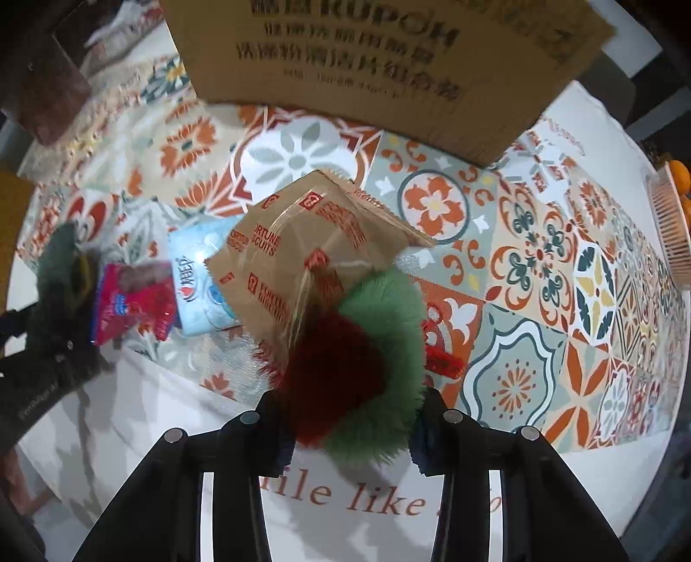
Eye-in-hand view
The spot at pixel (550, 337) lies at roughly 15.4 centimetres from the camera.
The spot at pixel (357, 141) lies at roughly 15.6 centimetres from the camera.
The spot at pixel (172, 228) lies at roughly 14.0 centimetres from the camera.
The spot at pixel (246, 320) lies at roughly 8.7 centimetres from the camera.
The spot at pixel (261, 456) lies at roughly 6.9 centimetres from the camera.
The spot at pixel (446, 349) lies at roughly 14.7 centimetres from the camera.
